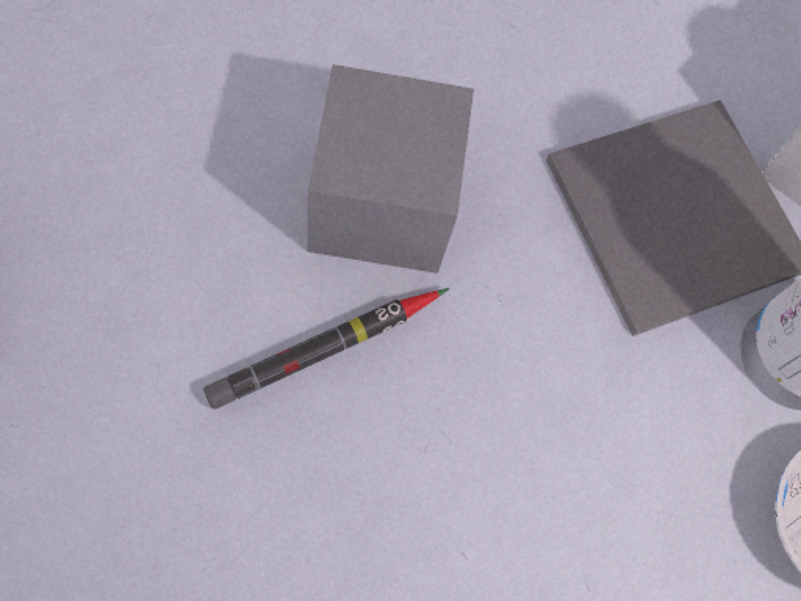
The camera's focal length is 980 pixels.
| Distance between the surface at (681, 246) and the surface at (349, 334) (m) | 0.145 meters |
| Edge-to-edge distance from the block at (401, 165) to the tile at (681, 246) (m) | 0.041 meters |
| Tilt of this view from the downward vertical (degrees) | 22° |
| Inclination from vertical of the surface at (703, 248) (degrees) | 90° |
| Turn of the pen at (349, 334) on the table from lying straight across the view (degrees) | 28° |
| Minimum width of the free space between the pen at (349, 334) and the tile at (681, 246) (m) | 0.064 meters |
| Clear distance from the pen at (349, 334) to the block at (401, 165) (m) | 0.009 meters |
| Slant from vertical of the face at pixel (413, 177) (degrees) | 90° |
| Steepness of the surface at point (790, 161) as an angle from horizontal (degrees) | 90° |
